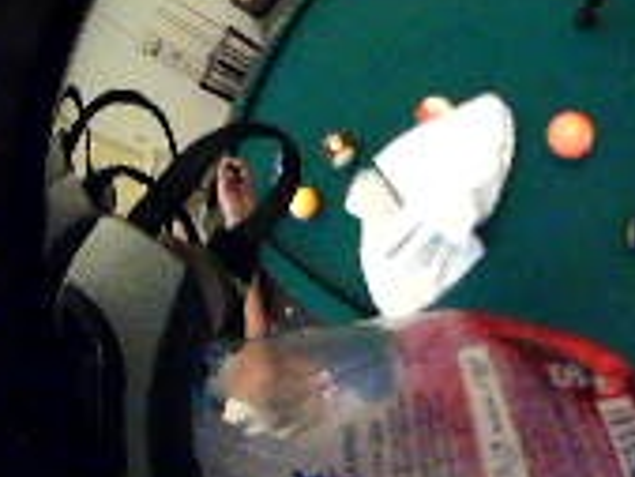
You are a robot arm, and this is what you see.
- pixel (599, 268) z-depth: 215 millimetres
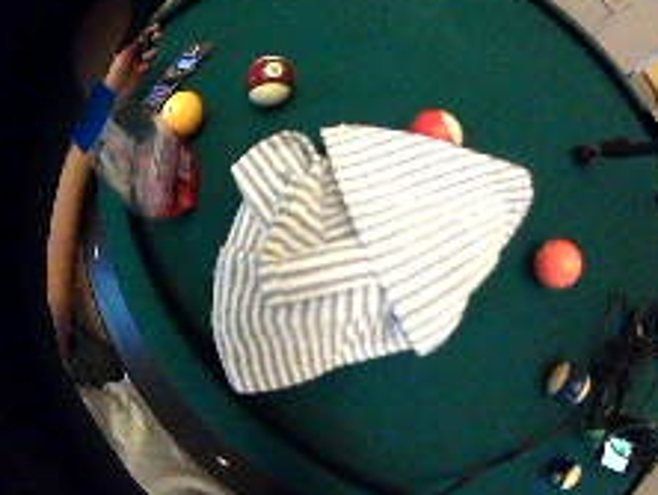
- pixel (371, 330) z-depth: 199 millimetres
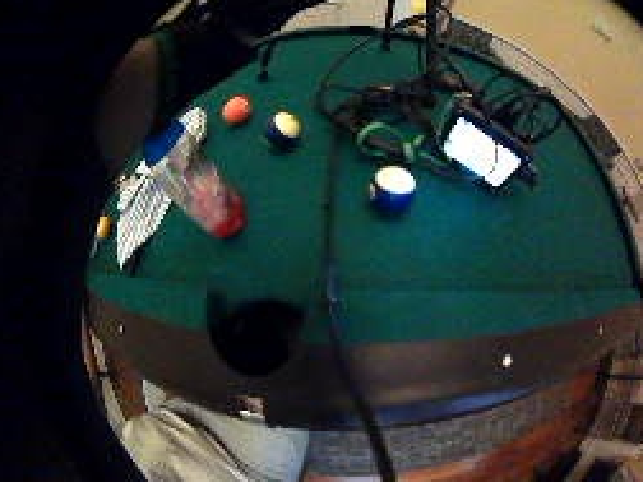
- pixel (376, 243) z-depth: 253 millimetres
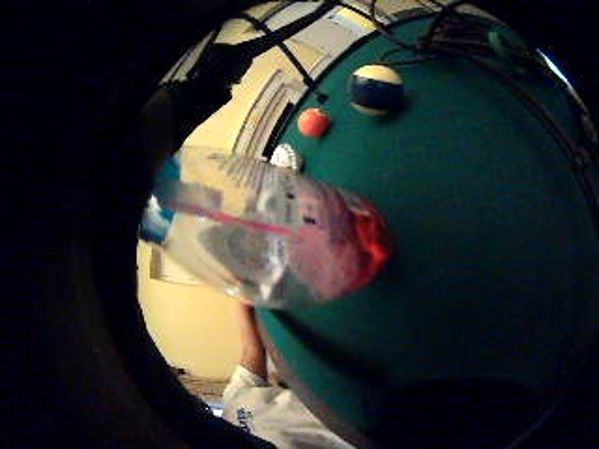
- pixel (349, 167) z-depth: 168 millimetres
